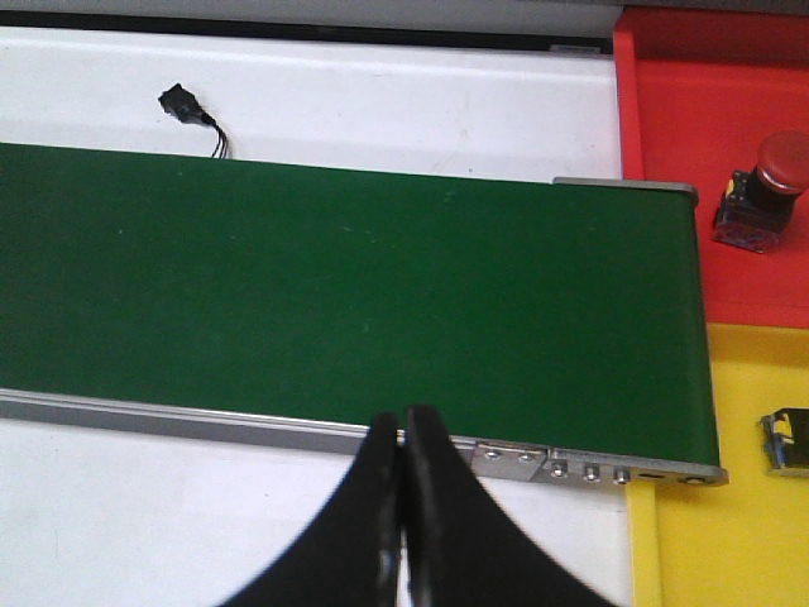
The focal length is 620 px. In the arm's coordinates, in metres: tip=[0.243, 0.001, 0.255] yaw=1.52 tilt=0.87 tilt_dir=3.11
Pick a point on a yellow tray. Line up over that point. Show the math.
Yellow tray: pixel (728, 544)
Spot straight below the gripper: (424, 561)
Gap right in the image ~ 0.157 m
Gap up in the image ~ 0.013 m
Image right, in the arm's axes = (cos(yaw), sin(yaw)) = (cos(1.52), sin(1.52)) = (0.051, 0.999)
Image up, in the arm's axes = (-sin(yaw), cos(yaw)) = (-0.999, 0.051)
Move = gap right * image right + gap up * image up = 0.157 * (0.051, 0.999) + 0.013 * (-0.999, 0.051) = (-0.005, 0.158) m
New position = tip + move = (0.243, 0.001) + (-0.005, 0.158) = (0.238, 0.159) m
Length of the move = sqrt((-0.005)**2 + 0.158**2) = 0.158 m
Lined up to begin with (within 0.02 m)? 0.158 >= 0.02, so no
